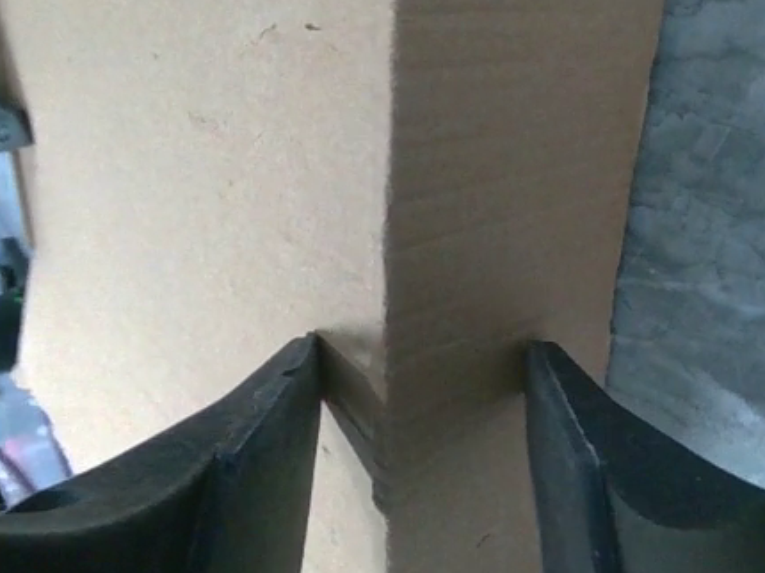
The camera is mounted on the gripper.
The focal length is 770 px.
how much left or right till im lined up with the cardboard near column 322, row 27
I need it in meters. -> 0.016 left
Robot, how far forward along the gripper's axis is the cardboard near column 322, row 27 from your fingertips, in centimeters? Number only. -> 2.2
